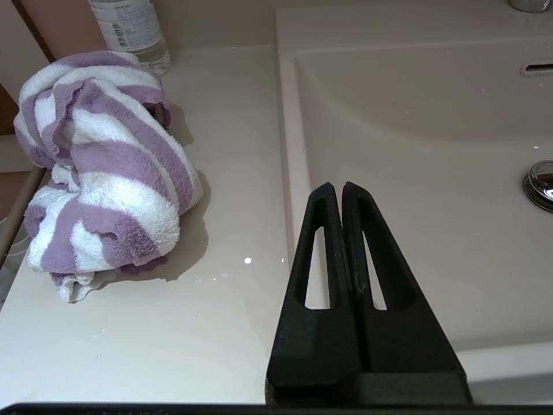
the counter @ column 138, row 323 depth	10.6 inches
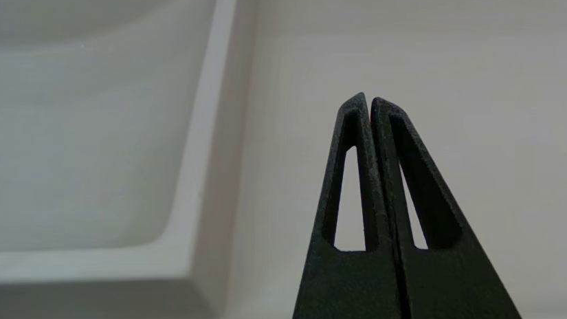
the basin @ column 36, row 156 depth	15.4 inches
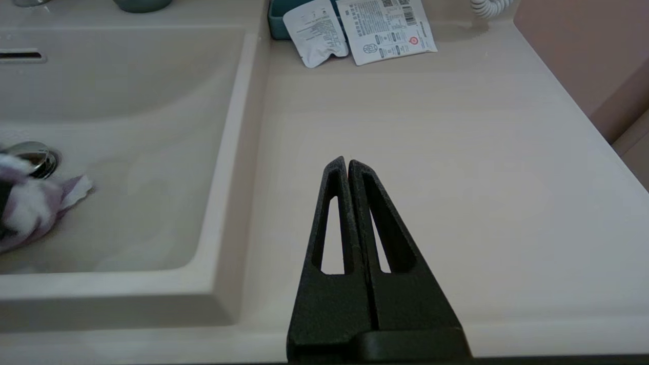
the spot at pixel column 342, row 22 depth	16.8 inches
